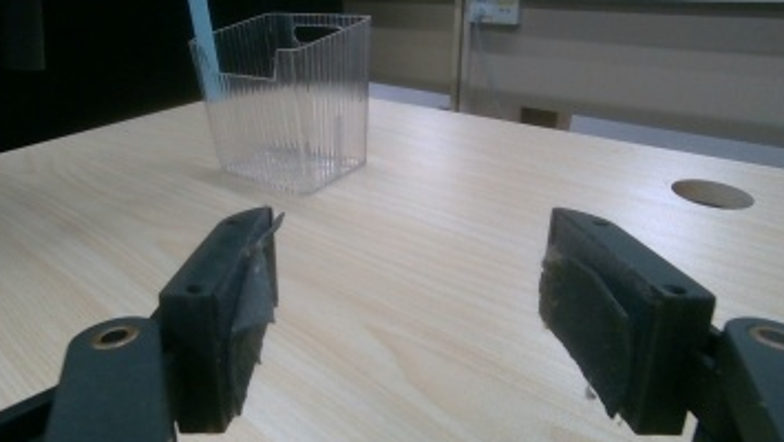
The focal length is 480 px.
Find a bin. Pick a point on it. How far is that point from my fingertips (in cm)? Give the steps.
Where the fingertips would meet: pixel (404, 235), depth ≈ 11.2 cm
Bin: pixel (283, 98), depth ≈ 32.3 cm
Forward = object depth - fingertip depth = 32.3 - 11.2 = 21.1 cm
Right of the fingertips ≈ -6.4 cm
Down from the fingertips ≈ -8.0 cm
Straight-line distance = √(forward² + right² + down²) = √(21.1² + (-6.4)² + (-8.0)²) = 23.5 cm
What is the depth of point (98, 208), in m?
0.350
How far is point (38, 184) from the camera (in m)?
0.390
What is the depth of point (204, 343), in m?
0.069
